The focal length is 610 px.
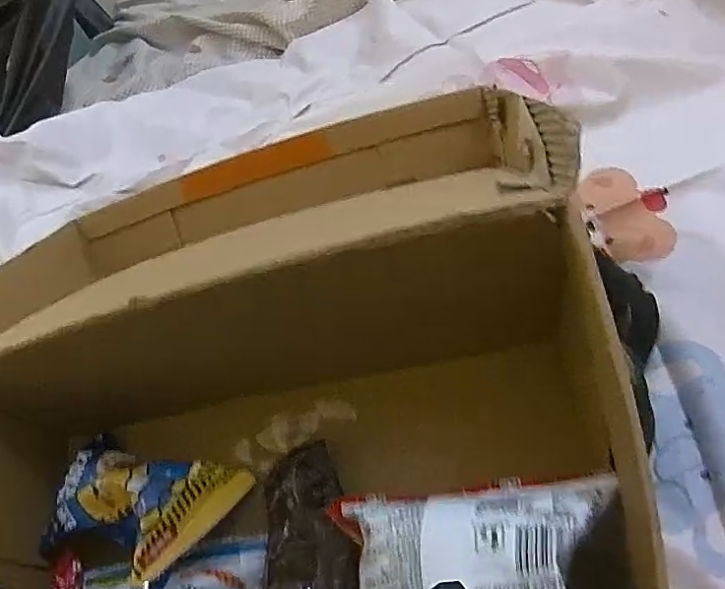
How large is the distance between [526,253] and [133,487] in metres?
0.183

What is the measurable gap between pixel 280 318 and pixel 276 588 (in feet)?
0.347

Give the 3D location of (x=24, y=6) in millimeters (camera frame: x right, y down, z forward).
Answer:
(-394, -398, 633)

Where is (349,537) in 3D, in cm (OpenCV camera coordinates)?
(-0.3, 9.3, 22.2)

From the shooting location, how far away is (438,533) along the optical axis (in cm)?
16.3

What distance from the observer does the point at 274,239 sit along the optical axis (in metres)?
0.236

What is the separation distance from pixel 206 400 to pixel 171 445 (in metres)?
0.031

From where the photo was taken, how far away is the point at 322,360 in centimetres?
26.6

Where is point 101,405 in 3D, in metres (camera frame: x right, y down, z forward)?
(-0.130, 0.053, 0.280)

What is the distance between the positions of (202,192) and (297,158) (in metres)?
0.066

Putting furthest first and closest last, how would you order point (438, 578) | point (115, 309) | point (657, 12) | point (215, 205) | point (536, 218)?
1. point (657, 12)
2. point (215, 205)
3. point (115, 309)
4. point (536, 218)
5. point (438, 578)

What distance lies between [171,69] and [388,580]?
834 mm

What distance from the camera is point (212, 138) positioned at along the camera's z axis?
64.0 centimetres

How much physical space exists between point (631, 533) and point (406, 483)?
0.119 meters

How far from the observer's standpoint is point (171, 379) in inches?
10.48

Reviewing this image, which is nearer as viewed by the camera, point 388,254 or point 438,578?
point 438,578

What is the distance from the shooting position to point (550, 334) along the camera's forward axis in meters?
0.263

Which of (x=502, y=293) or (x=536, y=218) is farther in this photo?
(x=502, y=293)

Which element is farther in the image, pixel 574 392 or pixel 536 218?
pixel 574 392

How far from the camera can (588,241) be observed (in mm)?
181

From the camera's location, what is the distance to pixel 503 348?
273mm

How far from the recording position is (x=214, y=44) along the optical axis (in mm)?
833

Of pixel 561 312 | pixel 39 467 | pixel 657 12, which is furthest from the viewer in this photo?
pixel 657 12
